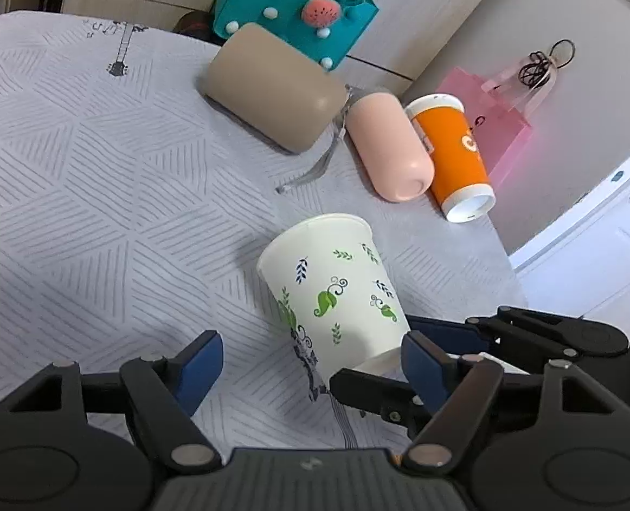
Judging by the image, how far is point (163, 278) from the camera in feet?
0.713

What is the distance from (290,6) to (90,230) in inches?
25.62

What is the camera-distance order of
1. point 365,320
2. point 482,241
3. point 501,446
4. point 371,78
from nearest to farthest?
point 501,446 < point 365,320 < point 482,241 < point 371,78

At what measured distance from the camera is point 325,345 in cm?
19.0

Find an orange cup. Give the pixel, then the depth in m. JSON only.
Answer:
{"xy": [456, 154], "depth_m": 0.407}

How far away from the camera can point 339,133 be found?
387mm

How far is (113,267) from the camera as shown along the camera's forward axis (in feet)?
0.667

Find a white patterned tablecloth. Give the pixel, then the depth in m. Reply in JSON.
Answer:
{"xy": [49, 191], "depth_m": 0.202}

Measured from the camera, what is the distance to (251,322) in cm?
23.2

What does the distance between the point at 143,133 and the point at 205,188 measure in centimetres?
6.4

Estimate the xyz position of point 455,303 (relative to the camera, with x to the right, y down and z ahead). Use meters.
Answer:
(0.127, 0.044, 0.352)

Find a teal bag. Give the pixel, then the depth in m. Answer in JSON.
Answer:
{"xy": [293, 2], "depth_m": 0.654}

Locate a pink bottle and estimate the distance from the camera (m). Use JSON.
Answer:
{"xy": [391, 148], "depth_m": 0.352}

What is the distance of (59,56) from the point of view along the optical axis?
0.258 meters

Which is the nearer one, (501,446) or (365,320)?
(501,446)

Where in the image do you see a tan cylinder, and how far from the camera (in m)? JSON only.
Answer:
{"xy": [274, 89], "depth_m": 0.292}

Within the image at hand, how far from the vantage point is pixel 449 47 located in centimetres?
110.3

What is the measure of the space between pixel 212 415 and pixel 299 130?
0.727ft

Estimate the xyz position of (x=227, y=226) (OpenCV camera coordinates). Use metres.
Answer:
(-0.058, -0.019, 0.263)

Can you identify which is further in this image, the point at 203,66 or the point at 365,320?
the point at 203,66

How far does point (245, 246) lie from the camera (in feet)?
0.858

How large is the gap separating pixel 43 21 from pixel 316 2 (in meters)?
0.521
